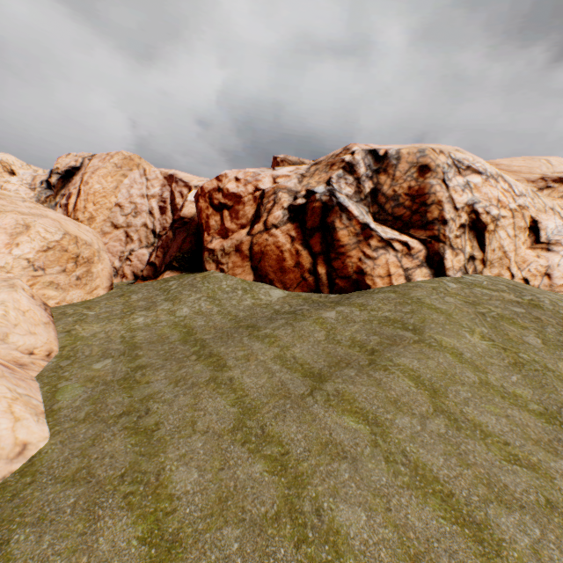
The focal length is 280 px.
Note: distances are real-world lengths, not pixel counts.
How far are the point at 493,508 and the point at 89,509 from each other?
9587 mm

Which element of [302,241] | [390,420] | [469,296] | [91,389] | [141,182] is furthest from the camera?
[141,182]

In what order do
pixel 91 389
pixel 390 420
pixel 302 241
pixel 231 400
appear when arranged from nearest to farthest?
pixel 390 420 < pixel 231 400 < pixel 91 389 < pixel 302 241

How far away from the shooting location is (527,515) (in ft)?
22.0

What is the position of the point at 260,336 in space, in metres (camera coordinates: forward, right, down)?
(15.43, -1.13, 3.01)

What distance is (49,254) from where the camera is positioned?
75.4 ft

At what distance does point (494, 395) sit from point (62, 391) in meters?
17.4

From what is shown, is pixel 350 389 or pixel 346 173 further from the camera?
pixel 346 173

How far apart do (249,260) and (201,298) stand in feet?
19.2

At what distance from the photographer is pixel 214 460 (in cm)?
787

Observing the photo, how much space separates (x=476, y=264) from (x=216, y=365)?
2261cm

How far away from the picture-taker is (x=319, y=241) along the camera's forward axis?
78.8 feet

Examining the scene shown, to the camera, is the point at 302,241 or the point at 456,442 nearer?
the point at 456,442

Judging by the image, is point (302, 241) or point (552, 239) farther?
point (552, 239)

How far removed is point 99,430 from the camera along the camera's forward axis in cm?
930

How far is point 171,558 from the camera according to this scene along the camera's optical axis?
5.62m

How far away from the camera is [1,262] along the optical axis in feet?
70.1

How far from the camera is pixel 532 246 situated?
91.8 ft

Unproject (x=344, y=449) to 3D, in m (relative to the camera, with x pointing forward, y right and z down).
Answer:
(8.12, 1.81, 4.86)

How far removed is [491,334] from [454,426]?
26.8 ft

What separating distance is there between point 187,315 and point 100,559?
52.0 feet

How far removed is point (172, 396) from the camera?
10.8 meters

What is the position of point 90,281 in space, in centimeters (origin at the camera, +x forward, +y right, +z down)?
(2622, -1782, 4)
